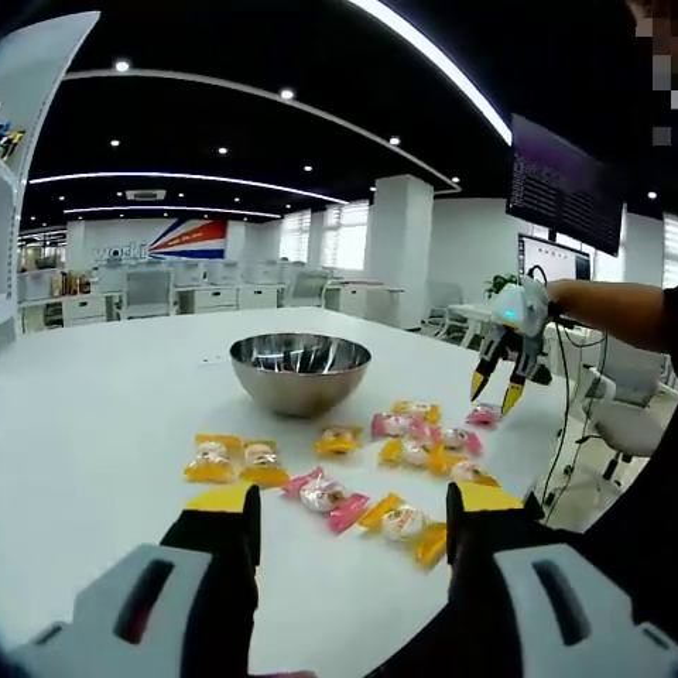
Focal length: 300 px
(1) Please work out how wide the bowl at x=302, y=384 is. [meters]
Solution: I'd put it at 0.155 m.
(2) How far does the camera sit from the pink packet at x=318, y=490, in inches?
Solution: Around 9.6 in.
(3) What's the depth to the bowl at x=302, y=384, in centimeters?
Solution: About 33.1 cm from the camera.
